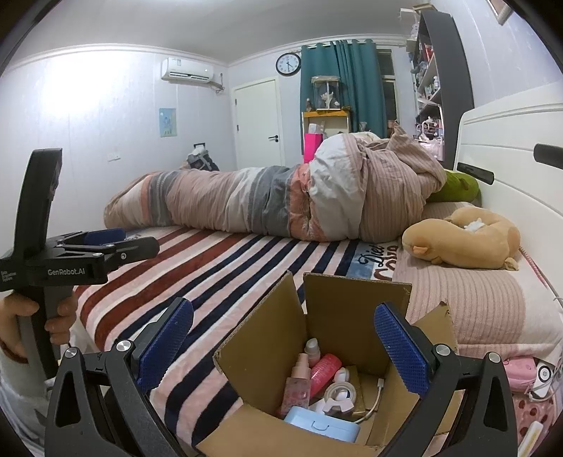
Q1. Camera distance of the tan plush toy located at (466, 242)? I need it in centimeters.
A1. 34.5 cm.

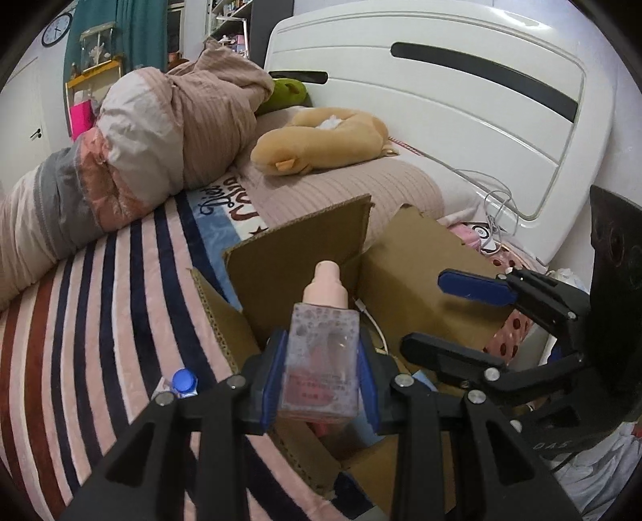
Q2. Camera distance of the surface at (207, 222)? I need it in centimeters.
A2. 46.5 cm.

